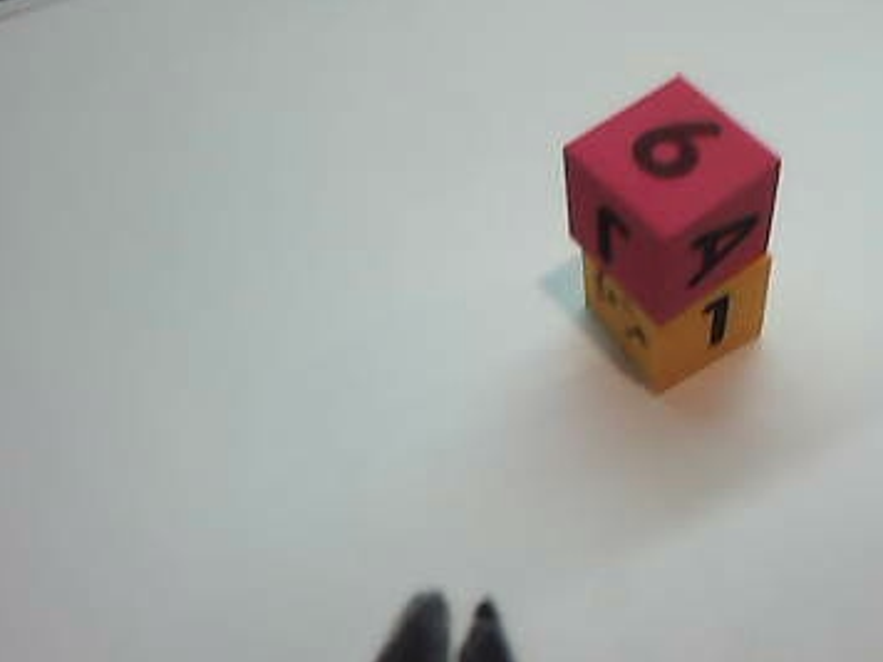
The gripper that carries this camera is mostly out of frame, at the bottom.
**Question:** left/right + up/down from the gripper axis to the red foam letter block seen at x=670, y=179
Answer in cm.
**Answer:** Move 4.0 centimeters to the right and 9.0 centimeters down.

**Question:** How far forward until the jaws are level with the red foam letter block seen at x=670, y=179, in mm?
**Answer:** It's 250 millimeters.

